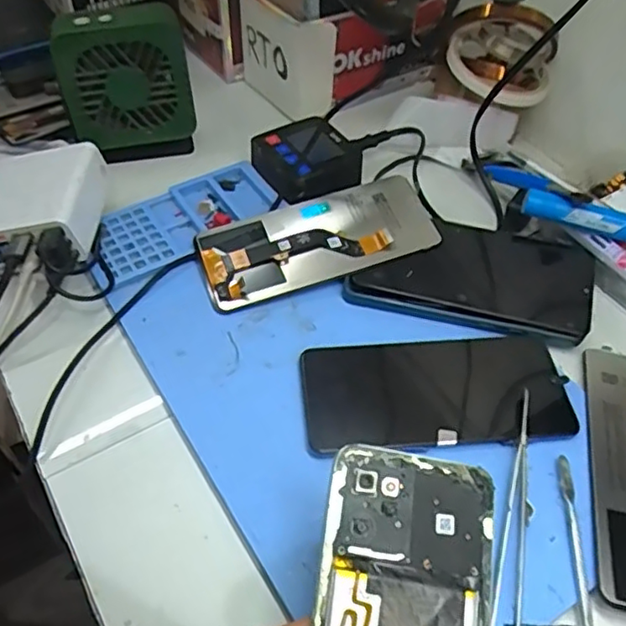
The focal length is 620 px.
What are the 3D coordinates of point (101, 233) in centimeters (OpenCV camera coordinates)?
(-14.7, -5.5, 43.2)

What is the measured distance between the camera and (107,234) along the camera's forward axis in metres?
0.44

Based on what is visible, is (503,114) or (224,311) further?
(503,114)

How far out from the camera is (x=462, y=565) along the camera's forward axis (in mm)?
271

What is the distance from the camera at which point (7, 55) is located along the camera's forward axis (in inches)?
22.42

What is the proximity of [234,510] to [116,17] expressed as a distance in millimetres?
357

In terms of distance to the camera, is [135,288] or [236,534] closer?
[236,534]

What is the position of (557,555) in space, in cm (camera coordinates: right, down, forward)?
(12.6, 12.5, 32.1)

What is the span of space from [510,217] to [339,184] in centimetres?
13.2

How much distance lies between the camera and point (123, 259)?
42.9 centimetres

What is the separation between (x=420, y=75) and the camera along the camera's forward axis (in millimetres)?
619

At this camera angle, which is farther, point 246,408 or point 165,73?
point 165,73

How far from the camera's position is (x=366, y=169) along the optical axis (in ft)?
1.75

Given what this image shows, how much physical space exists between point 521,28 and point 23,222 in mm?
401

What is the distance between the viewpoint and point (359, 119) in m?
0.62

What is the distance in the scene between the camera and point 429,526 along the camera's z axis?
274 millimetres

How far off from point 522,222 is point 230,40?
0.31 metres

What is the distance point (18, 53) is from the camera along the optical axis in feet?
1.89

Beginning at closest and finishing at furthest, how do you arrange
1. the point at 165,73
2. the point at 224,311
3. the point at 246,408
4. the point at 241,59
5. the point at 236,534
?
the point at 236,534
the point at 246,408
the point at 224,311
the point at 165,73
the point at 241,59

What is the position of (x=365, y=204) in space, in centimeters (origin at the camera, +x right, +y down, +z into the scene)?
(3.8, -7.9, 45.2)

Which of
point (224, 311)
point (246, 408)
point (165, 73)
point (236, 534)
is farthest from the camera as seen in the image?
point (165, 73)

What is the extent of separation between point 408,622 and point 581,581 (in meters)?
0.11

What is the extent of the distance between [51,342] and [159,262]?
3.48 inches
